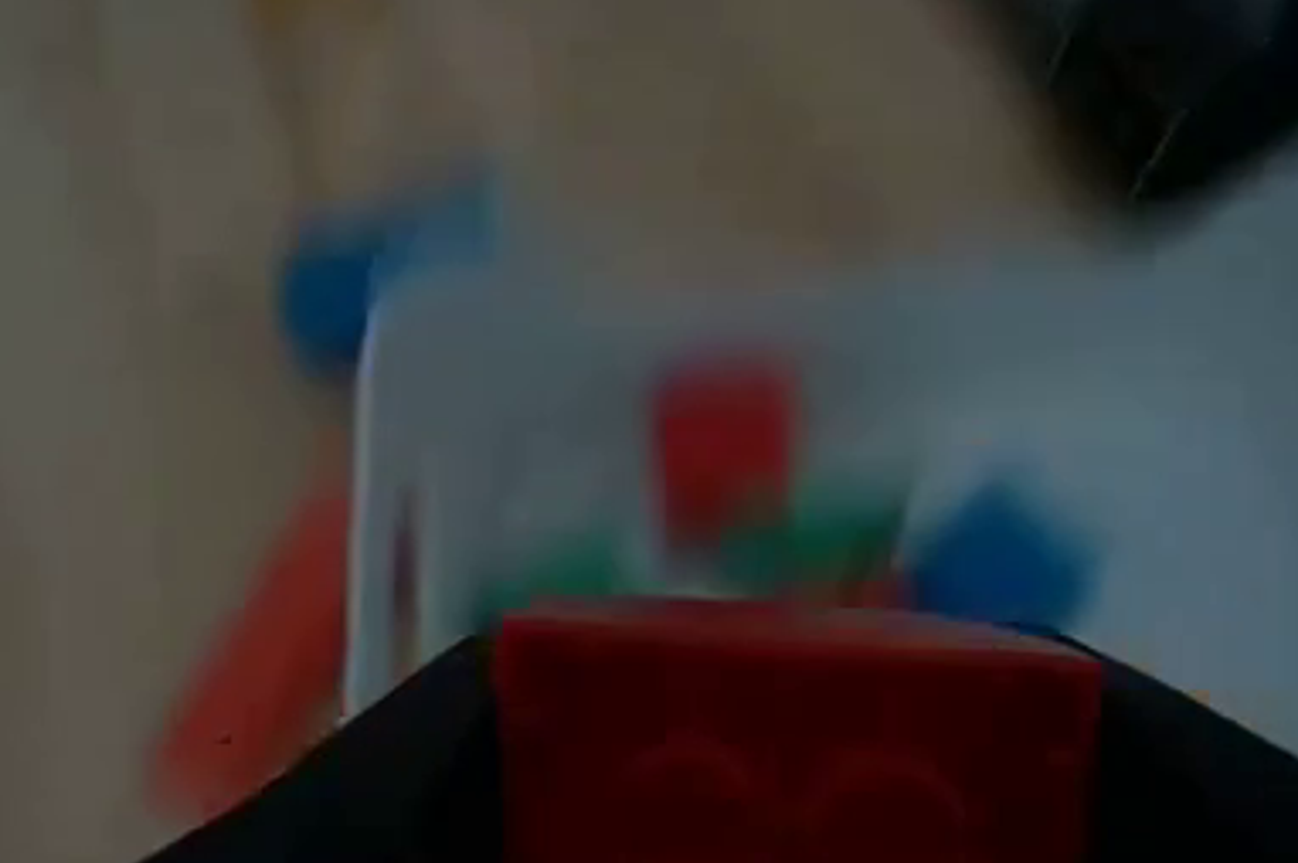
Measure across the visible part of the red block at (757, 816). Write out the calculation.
True size ≈ 4.4 cm
Edges: (505, 799), (1082, 840)
Size in pixels = √((1082 - 505)² + (840 - 799)²) = 578 px
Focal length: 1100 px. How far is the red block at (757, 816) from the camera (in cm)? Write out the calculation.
Distance from the camera = focal length × true size / size in pixels = 1100 × 4.4 / 578 = 8.4 cm
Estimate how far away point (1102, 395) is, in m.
0.255
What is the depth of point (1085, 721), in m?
0.085
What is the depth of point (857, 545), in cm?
24.5
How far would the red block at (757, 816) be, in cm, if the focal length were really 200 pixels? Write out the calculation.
Distance from the camera = focal length × true size / size in pixels = 200 × 4.4 / 578 = 1.5 cm
